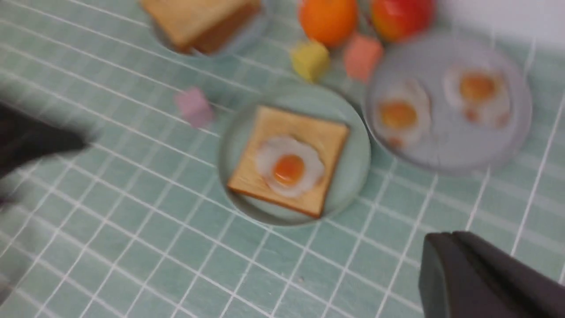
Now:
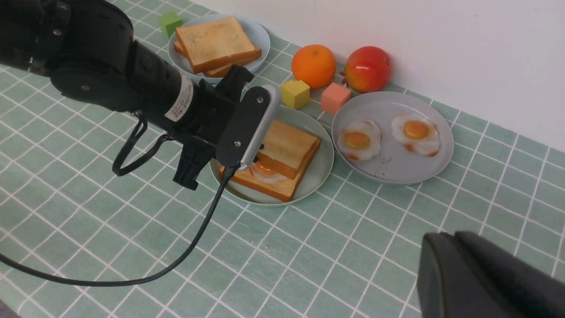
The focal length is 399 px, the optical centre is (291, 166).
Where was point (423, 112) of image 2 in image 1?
[484, 57]
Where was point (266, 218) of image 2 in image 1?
[296, 240]
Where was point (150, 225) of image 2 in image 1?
[164, 262]
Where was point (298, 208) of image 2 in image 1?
[333, 222]
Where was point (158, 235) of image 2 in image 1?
[174, 274]
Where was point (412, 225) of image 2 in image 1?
[483, 228]
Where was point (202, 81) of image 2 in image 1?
moved
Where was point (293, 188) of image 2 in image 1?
[322, 200]
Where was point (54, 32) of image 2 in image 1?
moved
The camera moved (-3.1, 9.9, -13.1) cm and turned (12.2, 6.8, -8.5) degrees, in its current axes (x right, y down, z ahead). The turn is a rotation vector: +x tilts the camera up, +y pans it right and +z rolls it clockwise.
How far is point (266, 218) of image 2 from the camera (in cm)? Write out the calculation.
Same point in image 1: (296, 240)
Lens distortion: small
With the camera's turn undone = (296, 240) rotated by (-12.2, -6.8, 8.5) degrees = (229, 330)
Parallax in y = 330 - 218 = 112 px
Pixels from centre = 330 - 166 = 164 px
Depth = (focal length * move down - pixels from centre * move ahead) / parallax = (399 * 9.9 - 164 * (-13.1)) / 112 = (3950.1 - (-2148.4)) / 112 = 6098.5 / 112 = 54.5 cm
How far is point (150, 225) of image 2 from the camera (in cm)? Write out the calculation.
Same point in image 1: (164, 262)
Lens distortion: small
With the camera's turn undone = (164, 262) rotated by (-12.2, -6.8, 8.5) degrees = (76, 339)
Parallax in y = 339 - 225 = 114 px
Pixels from centre = 339 - 166 = 173 px
Depth = (focal length * move down - pixels from centre * move ahead) / parallax = (399 * 9.9 - 173 * (-13.1)) / 114 = (3950.1 - (-2266.3)) / 114 = 6216.4 / 114 = 54.5 cm
